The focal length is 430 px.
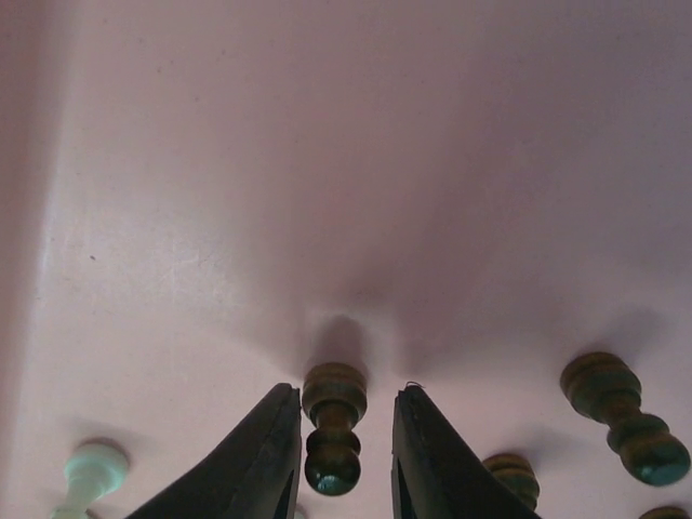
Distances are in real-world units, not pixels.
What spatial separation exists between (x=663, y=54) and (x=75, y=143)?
0.109 meters

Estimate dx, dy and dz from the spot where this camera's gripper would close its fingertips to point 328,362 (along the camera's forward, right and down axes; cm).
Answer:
(0.7, -0.5, -0.9)

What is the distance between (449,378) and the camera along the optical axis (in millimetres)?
105

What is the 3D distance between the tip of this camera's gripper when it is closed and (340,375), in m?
0.008

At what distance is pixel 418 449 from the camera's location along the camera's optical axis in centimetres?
6.6

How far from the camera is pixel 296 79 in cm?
7.6

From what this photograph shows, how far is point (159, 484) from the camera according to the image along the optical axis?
0.122 metres

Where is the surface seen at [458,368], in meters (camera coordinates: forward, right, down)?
(0.103, 0.027, 0.027)

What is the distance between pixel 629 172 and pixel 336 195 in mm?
58

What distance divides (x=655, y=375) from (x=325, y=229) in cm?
8.9

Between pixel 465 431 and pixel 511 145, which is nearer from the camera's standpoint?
pixel 511 145

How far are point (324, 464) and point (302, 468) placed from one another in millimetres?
39

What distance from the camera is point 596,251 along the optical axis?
9.0 centimetres

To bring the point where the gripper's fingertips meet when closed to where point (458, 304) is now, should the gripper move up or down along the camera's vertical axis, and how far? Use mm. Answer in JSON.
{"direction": "up", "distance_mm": 24}

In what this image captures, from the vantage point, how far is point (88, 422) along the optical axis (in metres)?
0.112

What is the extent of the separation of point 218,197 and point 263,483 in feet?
0.174

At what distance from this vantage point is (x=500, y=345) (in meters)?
0.100

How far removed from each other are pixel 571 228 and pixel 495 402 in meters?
0.048

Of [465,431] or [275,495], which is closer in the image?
[275,495]

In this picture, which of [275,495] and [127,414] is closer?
[275,495]

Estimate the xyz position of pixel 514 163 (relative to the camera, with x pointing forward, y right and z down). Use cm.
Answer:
(8.2, 3.3, -1.8)

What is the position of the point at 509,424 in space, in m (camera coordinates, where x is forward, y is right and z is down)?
(0.111, 0.043, 0.044)

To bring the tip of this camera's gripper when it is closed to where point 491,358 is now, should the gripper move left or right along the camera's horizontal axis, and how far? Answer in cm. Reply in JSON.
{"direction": "right", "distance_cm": 3.4}

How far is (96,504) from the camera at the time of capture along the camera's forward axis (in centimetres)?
12.6

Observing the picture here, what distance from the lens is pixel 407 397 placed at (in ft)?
0.275
